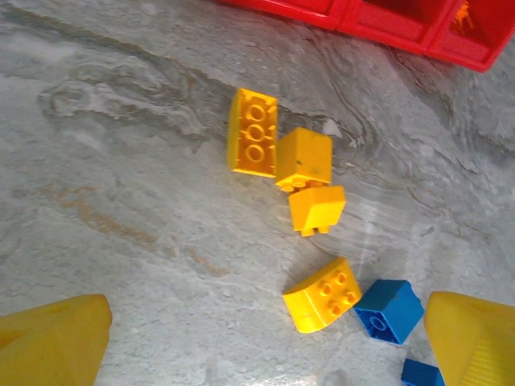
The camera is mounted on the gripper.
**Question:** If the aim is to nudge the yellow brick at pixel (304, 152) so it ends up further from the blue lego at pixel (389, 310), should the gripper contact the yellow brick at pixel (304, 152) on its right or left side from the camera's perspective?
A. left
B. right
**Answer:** B.

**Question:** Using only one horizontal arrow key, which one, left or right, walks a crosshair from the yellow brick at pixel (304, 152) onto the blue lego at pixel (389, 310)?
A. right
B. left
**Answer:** A.

